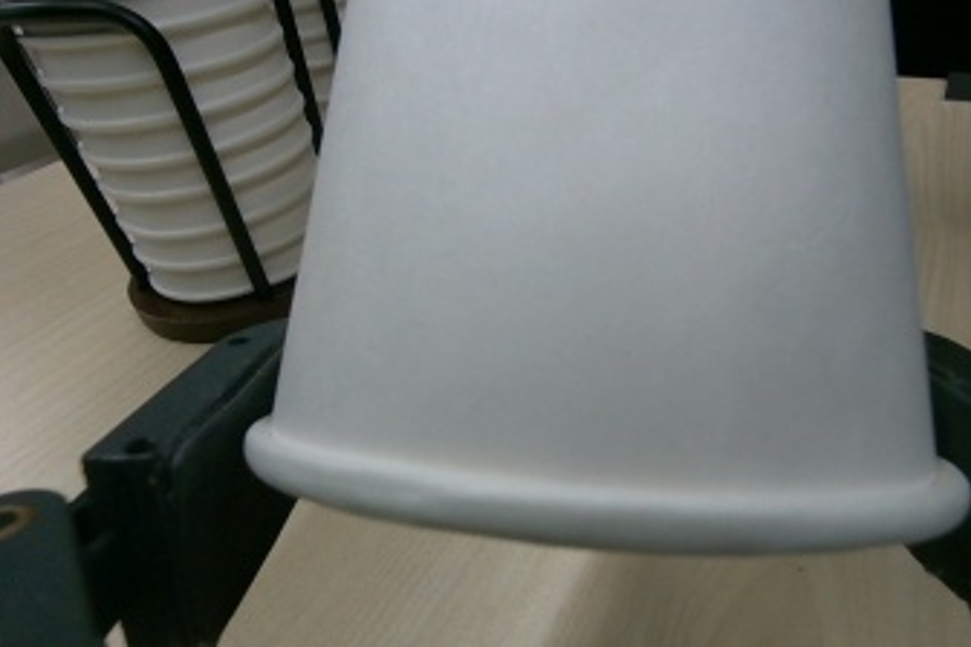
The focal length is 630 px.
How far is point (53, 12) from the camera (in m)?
0.192
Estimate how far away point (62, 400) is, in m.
0.239
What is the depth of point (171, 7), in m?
0.201
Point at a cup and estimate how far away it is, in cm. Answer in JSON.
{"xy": [605, 244], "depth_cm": 5.3}
